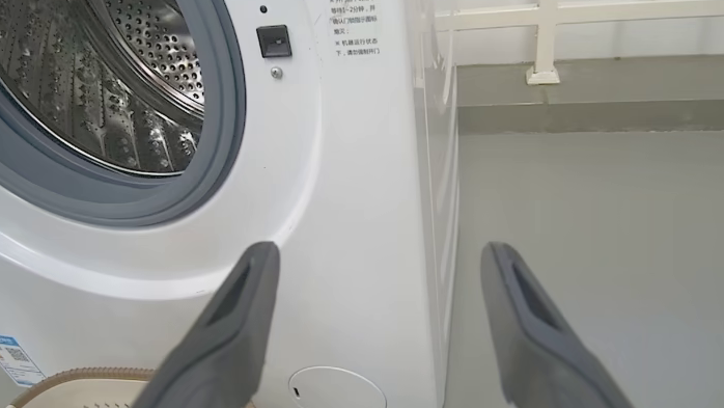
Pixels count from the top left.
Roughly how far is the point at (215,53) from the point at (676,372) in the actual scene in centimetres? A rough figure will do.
Looks like 59 cm.
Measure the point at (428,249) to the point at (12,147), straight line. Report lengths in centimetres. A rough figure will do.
Roughly 40 cm.
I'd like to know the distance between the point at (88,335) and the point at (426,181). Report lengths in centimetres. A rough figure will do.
My estimate is 42 cm.
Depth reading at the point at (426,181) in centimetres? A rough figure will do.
Looks like 39 cm.
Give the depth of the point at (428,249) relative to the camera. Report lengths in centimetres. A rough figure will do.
Approximately 41 cm.
